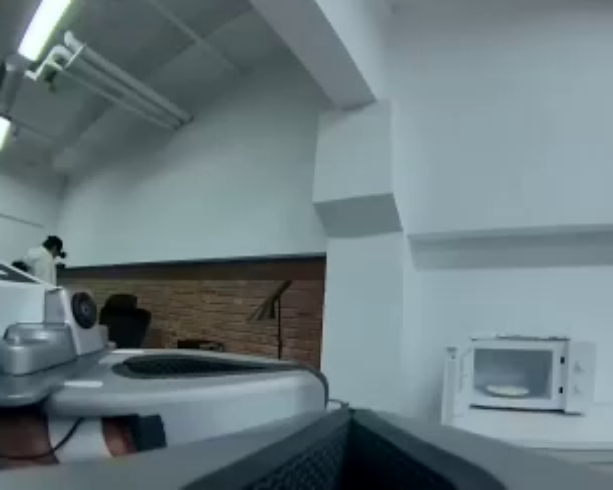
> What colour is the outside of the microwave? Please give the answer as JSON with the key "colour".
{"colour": "white"}
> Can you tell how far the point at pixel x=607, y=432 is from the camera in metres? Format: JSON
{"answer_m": 0.51}
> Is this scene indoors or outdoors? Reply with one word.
Indoors
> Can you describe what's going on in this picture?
This is a room with tall pale walls, a strip of brickwork, and pipes and bright tube lights near the ceiling. A microwave sits on the right, while smooth grey and white machine parts fill the lower left. A person with dark hair and a light top is visible in the background at the far left.
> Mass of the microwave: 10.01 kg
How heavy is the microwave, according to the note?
The microwave has a mass of 10.01 kg.
